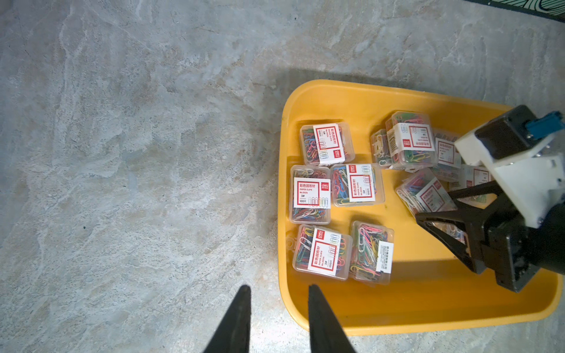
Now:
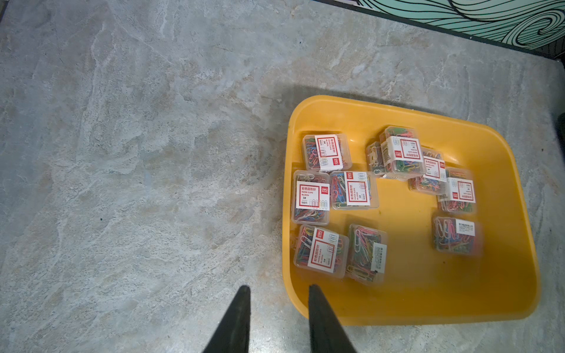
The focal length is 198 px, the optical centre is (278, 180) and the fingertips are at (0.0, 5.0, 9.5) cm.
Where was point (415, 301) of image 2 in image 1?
[424, 302]
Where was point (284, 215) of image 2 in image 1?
[280, 216]
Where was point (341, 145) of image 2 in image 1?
[343, 135]
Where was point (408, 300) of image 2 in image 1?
[416, 301]
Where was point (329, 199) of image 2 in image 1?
[330, 196]
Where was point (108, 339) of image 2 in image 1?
[100, 351]
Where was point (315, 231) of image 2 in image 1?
[315, 231]
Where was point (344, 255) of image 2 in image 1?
[347, 256]
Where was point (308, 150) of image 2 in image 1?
[306, 142]
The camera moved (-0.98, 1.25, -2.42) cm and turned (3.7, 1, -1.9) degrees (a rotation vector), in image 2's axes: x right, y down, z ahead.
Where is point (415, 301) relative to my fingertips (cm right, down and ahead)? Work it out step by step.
In image 1: (424, 302)
Lens distortion: small
With the camera's turn undone = (424, 302) rotated by (-3.7, -1, 1.9) degrees = (421, 324)
Parallax in y = 324 - 301 = 23 px
Pixels from centre = 324 - 180 = 144 px
Depth = (focal length × move down - pixels from centre × move ahead) / parallax = (198 × 1.25 - 144 × (-2.42)) / 23 = (247.5 - (-348.48)) / 23 = 595.98 / 23 = 25.9 cm
Right of the camera ≈ 17.9 cm
Down from the camera ≈ 14.8 cm
From the fingertips = (right, down, depth) - fingertips = (17.9, 14.8, 25.9) - (0.0, 5.0, 9.5) = (17.9, 9.8, 16.4) cm
Would the fingertips close on that exact spot? no
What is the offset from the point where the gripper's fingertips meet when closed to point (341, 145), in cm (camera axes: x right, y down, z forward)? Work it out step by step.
In image 1: (343, 135)
Lens distortion: small
With the camera's turn undone = (343, 135) rotated by (-3.7, -1, 1.9) degrees = (340, 151)
Parallax in y = 151 - 145 = 6 px, too small to triangulate
Depth ≈ 30.3 cm
Right of the camera ≈ 9.6 cm
Down from the camera ≈ -5.0 cm
From the fingertips = (right, down, depth) - fingertips = (9.6, -5.0, 30.3) - (0.0, 5.0, 9.5) = (9.6, -10.0, 20.8) cm
Would the fingertips close on that exact spot? no
